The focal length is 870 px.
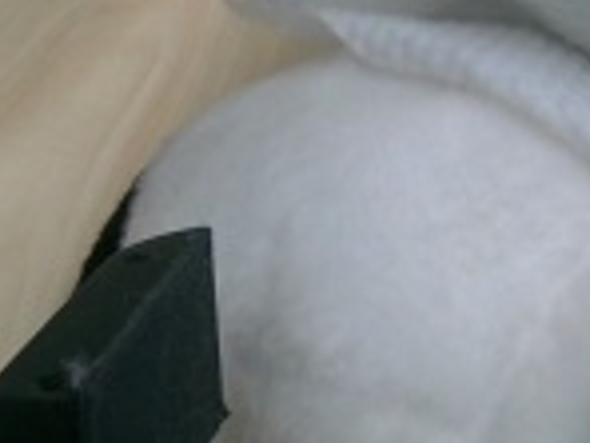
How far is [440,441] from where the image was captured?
0.367ft

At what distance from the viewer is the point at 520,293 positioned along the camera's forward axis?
0.135m

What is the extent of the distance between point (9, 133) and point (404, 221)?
15.1 cm

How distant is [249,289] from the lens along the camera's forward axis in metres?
0.134

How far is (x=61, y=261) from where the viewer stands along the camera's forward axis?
0.784 ft

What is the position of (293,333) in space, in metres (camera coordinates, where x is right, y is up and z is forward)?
(0.000, -0.016, 0.125)

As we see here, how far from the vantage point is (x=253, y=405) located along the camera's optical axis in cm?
12.4

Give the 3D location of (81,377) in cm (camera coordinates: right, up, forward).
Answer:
(-1.7, -1.3, 7.3)

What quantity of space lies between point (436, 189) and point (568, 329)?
0.105 ft

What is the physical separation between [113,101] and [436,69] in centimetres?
13.3

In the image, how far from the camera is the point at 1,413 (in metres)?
0.072

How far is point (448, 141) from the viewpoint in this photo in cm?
14.9

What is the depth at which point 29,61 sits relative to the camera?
0.877 ft

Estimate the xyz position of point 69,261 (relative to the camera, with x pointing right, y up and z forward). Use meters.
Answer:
(-0.058, -0.011, 0.239)

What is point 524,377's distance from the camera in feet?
0.422

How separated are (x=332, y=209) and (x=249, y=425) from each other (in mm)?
36

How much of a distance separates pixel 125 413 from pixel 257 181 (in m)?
0.075
